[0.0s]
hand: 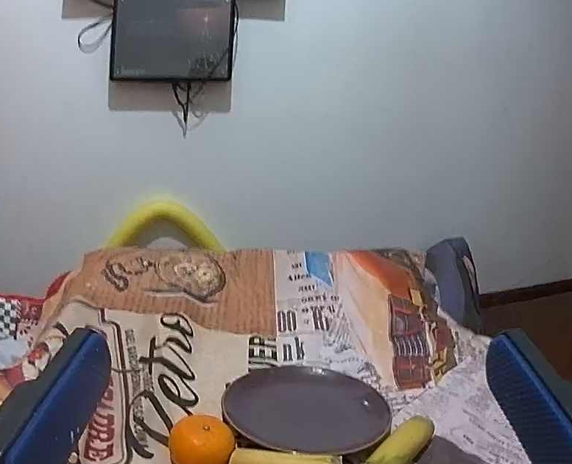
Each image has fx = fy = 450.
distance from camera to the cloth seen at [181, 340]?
I'd estimate 0.62 m.
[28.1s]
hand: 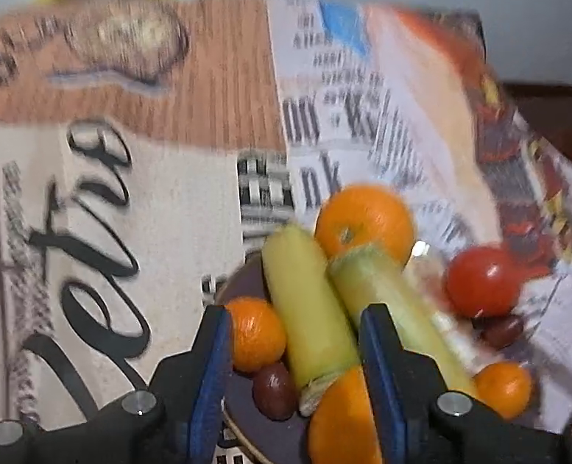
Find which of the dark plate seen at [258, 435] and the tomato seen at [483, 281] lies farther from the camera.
The tomato, by depth.
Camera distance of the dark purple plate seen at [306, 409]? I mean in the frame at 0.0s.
It's about 0.51 m away.
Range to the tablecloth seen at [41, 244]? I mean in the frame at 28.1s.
Approximately 0.25 m.
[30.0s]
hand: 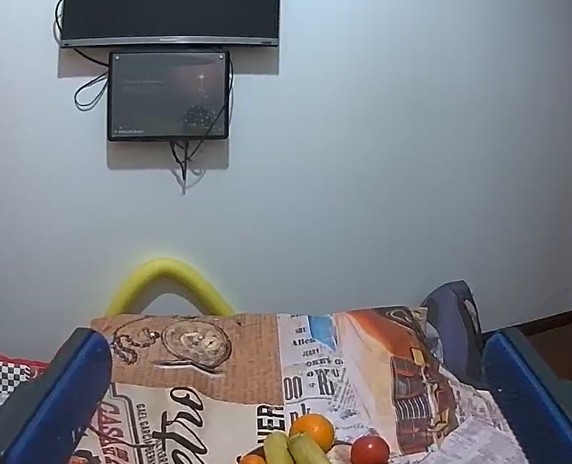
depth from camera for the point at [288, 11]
It's 1.44 m away.
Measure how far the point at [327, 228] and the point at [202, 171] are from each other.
About 0.50 m apart.
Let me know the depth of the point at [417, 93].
Close to 1.62 m.
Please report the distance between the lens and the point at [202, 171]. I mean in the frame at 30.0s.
1.50 m.
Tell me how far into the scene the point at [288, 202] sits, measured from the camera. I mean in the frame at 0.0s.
1.62 m or so.
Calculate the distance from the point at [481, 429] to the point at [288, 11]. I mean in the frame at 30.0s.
They're about 1.40 m apart.
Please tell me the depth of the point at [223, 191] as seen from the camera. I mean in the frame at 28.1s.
Roughly 0.33 m from the viewpoint.
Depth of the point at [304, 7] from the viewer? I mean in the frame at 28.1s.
Depth: 0.49 m.
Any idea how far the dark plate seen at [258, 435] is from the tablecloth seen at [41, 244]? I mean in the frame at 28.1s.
It comes to 0.18 m.
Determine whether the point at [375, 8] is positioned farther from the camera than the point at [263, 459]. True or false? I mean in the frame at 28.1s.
true
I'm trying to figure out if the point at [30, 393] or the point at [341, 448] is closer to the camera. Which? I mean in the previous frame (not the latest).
the point at [341, 448]
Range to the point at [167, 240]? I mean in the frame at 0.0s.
1.54 m or so.
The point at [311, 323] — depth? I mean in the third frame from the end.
Looks like 0.72 m.
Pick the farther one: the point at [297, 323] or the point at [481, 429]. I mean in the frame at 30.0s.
the point at [297, 323]
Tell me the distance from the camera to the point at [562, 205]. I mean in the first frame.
Somewhere near 1.96 m.
